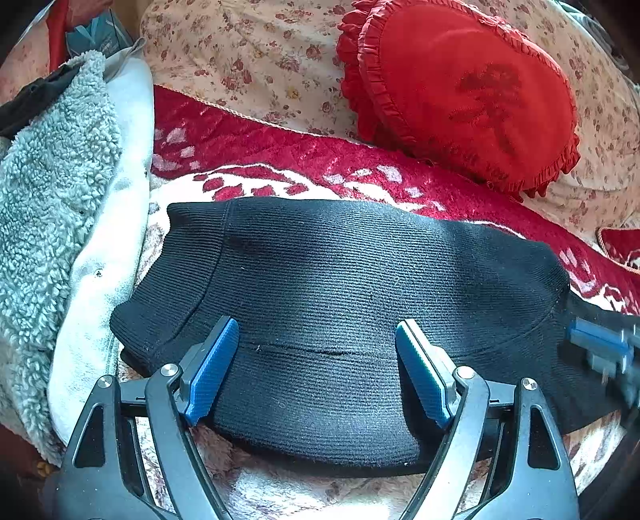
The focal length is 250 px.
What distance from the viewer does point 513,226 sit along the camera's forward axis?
198 mm

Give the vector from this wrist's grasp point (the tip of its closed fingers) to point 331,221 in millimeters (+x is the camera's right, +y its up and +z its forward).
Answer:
(8, 57, 4)

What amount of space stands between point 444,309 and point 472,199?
0.168m

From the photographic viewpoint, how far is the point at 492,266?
127 mm

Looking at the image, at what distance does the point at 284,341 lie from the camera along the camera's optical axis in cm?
10.4

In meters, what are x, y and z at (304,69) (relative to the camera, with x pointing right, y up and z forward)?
(-0.020, 0.313, 0.310)

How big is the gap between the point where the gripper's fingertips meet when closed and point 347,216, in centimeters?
6.4

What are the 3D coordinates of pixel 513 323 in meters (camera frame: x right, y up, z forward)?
(0.121, -0.037, 0.113)

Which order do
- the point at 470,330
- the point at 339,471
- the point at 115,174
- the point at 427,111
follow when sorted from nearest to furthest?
1. the point at 339,471
2. the point at 470,330
3. the point at 115,174
4. the point at 427,111

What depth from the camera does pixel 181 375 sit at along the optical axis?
2.72 inches

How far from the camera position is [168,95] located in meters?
0.239

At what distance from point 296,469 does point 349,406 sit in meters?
0.043

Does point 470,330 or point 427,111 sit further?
point 427,111

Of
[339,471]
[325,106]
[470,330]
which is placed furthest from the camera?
[325,106]

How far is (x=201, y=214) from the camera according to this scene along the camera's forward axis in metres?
0.140

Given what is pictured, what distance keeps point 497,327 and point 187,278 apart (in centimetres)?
18.0

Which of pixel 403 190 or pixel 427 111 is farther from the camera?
pixel 427 111

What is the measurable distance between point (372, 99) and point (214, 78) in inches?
11.50

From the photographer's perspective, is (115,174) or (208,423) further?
(115,174)

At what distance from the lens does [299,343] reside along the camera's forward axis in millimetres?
103

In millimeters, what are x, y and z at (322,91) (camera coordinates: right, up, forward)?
(9, 274, 327)

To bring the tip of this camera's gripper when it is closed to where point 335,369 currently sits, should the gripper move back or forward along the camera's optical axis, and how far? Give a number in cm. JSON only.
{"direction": "back", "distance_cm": 3.2}

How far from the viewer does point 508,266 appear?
12.9cm

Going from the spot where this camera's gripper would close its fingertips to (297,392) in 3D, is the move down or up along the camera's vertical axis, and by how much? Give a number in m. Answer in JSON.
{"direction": "down", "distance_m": 0.019}

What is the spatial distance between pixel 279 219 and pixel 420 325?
9.3 cm

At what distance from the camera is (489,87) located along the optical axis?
188mm

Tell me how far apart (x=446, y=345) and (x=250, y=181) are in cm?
20.3
